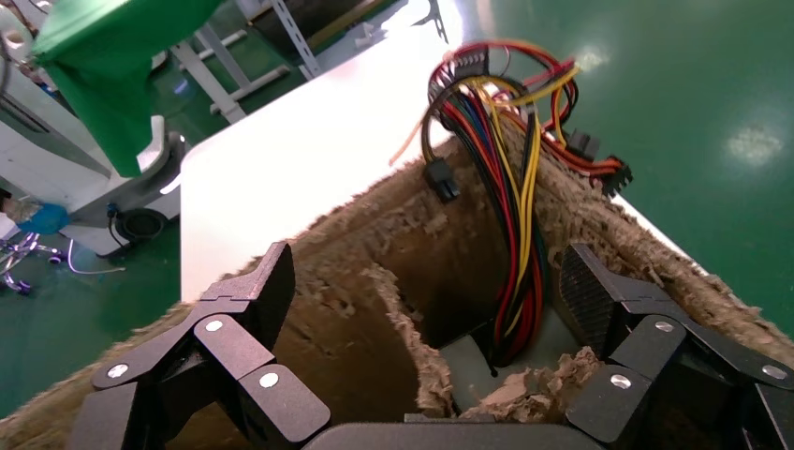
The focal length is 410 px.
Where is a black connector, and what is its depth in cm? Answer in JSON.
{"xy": [442, 183], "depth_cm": 19.3}
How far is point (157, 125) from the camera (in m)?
1.814
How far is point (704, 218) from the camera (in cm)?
112.5
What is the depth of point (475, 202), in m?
0.221
